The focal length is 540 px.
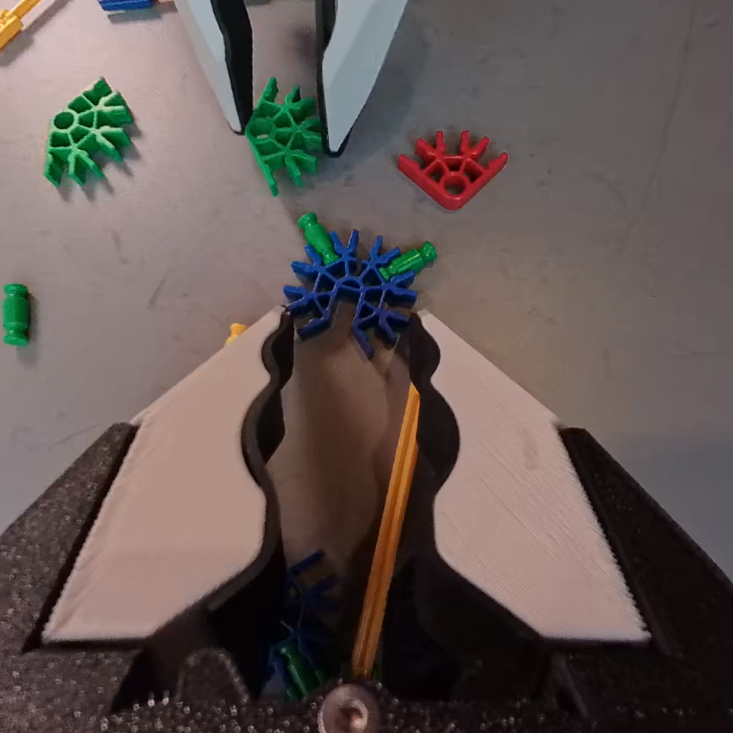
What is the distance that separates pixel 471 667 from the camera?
0.079m

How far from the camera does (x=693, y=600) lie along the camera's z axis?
0.221 ft

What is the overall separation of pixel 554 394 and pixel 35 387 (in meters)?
0.148

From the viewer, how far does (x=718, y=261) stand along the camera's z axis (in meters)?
0.162

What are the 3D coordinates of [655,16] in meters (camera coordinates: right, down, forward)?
(0.096, -0.116, 0.183)

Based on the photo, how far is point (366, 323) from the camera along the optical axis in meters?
0.154

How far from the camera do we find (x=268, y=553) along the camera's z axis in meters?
0.072

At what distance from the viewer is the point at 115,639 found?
0.202 feet

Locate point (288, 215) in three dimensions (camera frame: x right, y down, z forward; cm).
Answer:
(-2.4, -4.6, 16.7)

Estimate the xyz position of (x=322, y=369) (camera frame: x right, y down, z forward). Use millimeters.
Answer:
(-13, 1, 155)

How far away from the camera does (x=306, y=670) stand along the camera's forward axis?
0.430ft

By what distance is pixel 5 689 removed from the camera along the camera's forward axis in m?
0.057

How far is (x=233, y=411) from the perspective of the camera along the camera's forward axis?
3.85 inches
